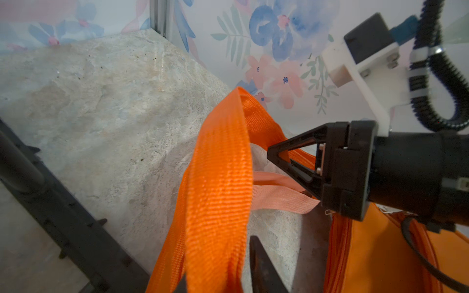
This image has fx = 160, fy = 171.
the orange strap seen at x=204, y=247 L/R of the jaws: left
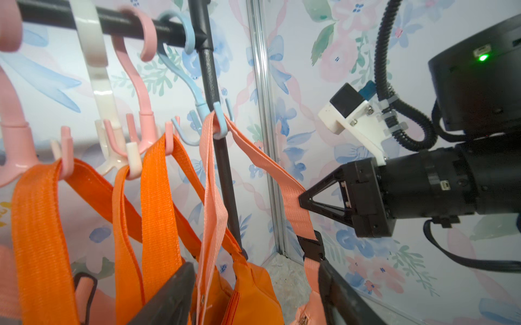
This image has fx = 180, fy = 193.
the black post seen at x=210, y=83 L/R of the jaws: left
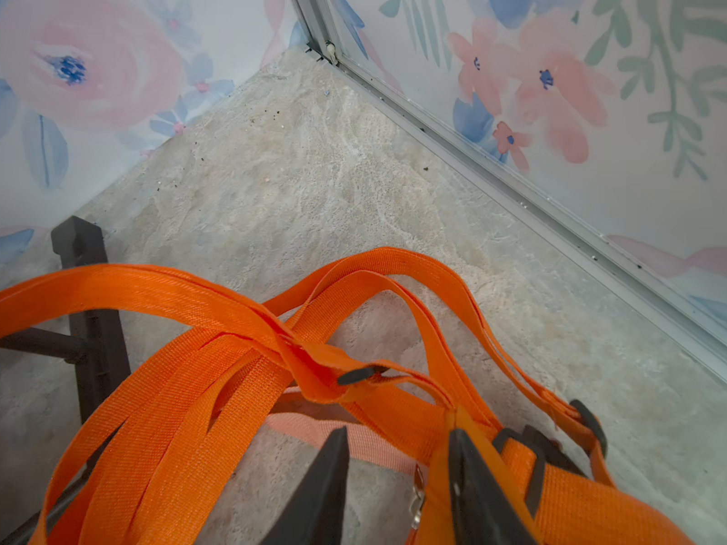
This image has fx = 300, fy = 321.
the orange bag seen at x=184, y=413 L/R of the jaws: left
